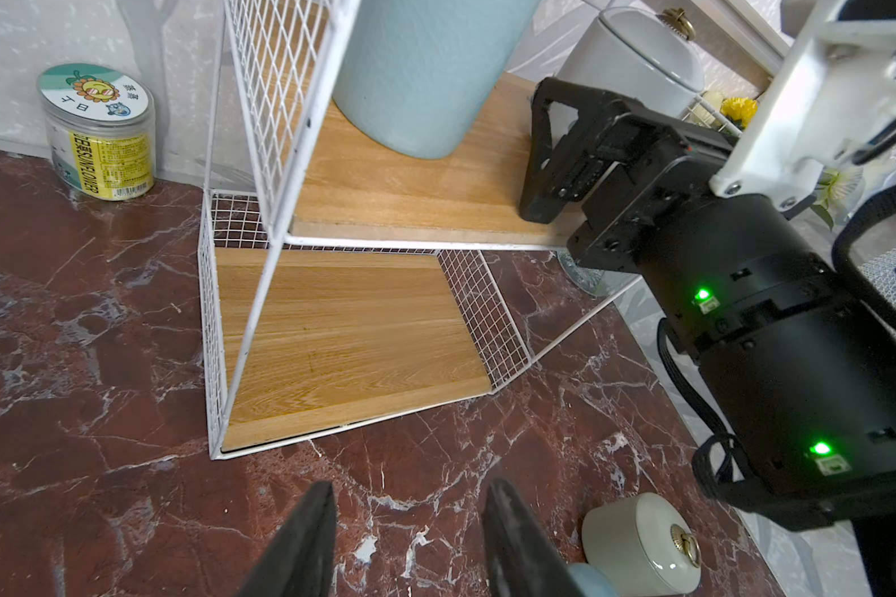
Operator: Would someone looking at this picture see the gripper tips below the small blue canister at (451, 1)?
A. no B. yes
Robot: B
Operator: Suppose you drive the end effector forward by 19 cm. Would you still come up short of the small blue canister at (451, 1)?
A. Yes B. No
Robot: B
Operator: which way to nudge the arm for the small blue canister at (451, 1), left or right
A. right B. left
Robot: A
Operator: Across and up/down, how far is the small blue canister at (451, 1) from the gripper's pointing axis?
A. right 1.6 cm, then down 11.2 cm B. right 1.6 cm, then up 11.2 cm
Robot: B
